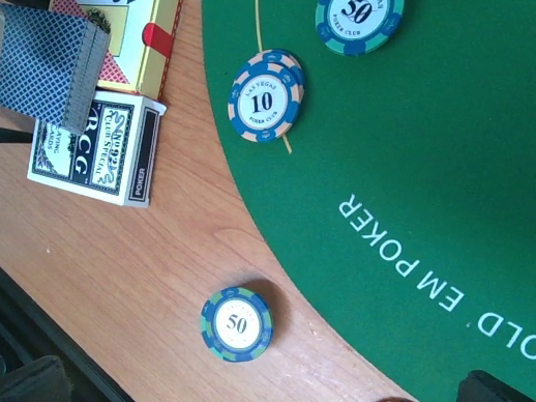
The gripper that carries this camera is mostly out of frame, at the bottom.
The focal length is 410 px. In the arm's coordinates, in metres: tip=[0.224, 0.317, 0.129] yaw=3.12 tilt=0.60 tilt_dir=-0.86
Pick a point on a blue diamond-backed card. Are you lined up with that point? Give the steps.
Blue diamond-backed card: pixel (52, 53)
Going straight down, the gripper lands at: (364, 310)
Gap right in the picture ~ -0.171 m
Gap up in the picture ~ 0.140 m
Picture right, in the arm's axes = (cos(yaw), sin(yaw)) = (cos(3.12), sin(3.12)) = (-1.000, 0.022)
Picture up, in the arm's axes = (-sin(yaw), cos(yaw)) = (-0.022, -1.000)
Move = gap right * picture right + gap up * picture up = -0.171 * (-1.000, 0.022) + 0.140 * (-0.022, -1.000) = (0.168, -0.144) m
Target = tip + move = (0.224, 0.317) + (0.168, -0.144) = (0.392, 0.173) m
Distance to move = sqrt(0.168**2 + (-0.144)**2) = 0.221 m
Lined up (within 0.02 m)? 0.221 >= 0.02, so no
